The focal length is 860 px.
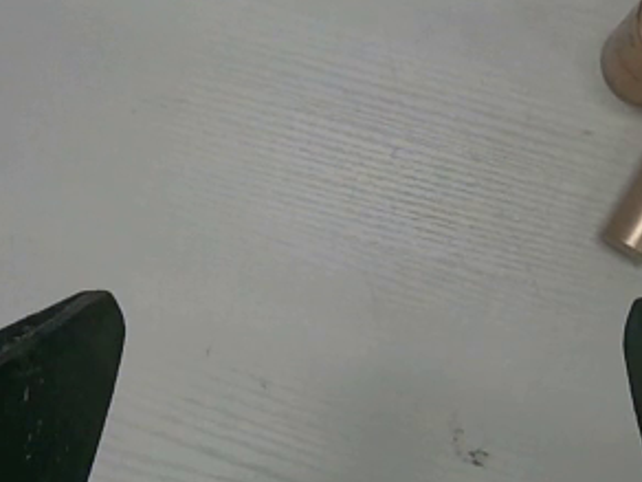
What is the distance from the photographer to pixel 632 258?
31.6cm

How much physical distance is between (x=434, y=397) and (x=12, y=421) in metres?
0.225

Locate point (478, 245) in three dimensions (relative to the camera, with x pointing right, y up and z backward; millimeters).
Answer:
(60, -2, -323)

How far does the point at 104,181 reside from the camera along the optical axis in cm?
33.7

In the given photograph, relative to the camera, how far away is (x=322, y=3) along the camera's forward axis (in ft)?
1.095

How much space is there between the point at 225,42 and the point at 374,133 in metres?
0.068

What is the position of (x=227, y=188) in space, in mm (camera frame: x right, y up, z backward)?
(-35, 20, -332)

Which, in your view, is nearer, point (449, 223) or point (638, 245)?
point (638, 245)

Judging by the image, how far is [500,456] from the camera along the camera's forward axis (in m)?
0.317

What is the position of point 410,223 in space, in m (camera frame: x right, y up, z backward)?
(0.034, 0.007, -0.325)

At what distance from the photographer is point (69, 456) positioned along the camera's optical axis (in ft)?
0.437

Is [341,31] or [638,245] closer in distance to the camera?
[638,245]

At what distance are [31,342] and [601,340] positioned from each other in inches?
9.61

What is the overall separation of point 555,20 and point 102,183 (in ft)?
0.609

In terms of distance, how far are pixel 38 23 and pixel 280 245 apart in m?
0.129

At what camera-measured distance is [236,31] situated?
33.6cm

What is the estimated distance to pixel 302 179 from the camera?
0.330 metres

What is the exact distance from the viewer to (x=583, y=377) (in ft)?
1.037

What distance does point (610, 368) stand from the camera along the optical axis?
31.5 cm

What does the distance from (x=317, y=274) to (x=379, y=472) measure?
77 mm

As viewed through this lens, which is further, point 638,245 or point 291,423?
point 291,423
